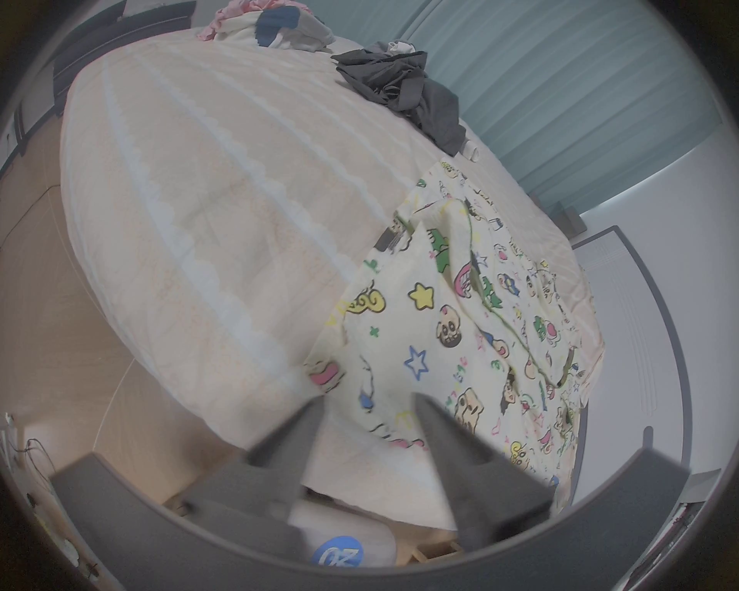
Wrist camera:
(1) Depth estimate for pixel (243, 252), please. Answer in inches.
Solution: Its depth is about 4 in.
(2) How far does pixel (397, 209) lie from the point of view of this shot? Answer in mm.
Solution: I'd say 196 mm.
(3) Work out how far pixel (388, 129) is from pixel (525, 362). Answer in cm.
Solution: My estimate is 41 cm.
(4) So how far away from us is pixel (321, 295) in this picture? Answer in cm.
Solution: Roughly 13 cm.
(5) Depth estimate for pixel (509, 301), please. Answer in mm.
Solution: About 246 mm.
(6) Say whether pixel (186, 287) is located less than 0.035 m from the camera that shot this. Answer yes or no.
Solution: no
